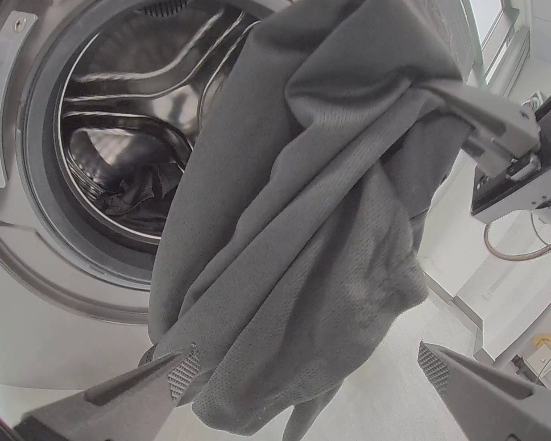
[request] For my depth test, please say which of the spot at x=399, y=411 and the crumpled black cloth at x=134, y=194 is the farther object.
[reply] spot at x=399, y=411
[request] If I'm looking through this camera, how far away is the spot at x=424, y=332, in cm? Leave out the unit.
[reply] 112.6
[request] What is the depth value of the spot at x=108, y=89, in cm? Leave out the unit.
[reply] 33.4
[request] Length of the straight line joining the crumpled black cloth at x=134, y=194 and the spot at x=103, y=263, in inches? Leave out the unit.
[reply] 6.5
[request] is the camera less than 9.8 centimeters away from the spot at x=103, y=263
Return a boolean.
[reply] False
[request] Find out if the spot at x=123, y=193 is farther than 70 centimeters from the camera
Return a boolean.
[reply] False
